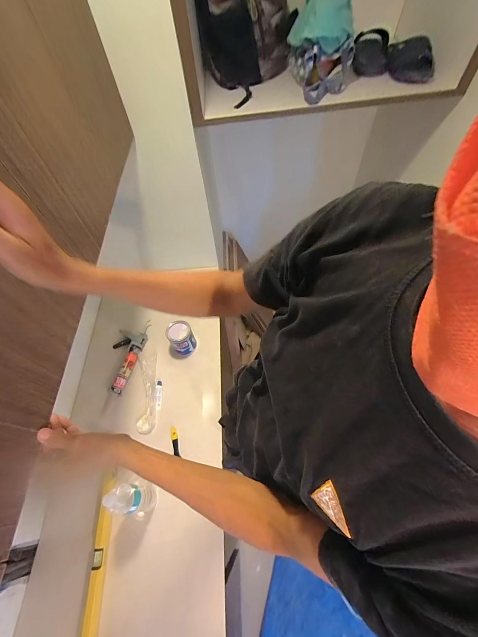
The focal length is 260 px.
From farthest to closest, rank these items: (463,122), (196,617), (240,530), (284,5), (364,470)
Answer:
(284,5), (463,122), (196,617), (240,530), (364,470)

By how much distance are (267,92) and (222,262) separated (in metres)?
0.796

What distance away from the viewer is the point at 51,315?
1.378ft

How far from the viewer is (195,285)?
0.406 m

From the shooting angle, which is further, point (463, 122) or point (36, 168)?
point (463, 122)

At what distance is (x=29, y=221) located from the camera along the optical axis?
0.259 metres

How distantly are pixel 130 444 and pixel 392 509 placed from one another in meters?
0.358

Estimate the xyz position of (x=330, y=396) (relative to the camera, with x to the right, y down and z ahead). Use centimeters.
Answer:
(7.3, 6.6, 20.5)

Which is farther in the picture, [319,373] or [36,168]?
[36,168]

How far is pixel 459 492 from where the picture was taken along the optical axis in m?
0.131

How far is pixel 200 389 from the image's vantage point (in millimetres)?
1066

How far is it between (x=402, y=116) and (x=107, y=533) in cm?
180.8

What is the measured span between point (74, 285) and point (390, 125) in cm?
134.9

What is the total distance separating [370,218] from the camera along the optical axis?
0.228 meters

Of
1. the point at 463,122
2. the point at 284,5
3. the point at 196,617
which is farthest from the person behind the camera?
the point at 284,5

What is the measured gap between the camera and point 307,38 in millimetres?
1026

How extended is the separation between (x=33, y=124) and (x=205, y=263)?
1120 millimetres

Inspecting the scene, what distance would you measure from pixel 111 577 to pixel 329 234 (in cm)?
105.7

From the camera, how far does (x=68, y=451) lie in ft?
1.210

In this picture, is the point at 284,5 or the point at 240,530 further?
the point at 284,5

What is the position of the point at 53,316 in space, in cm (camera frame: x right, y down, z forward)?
(-30.2, 0.4, 42.4)

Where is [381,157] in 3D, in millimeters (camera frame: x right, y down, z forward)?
(607, -661, 1198)

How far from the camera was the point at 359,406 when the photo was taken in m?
0.180
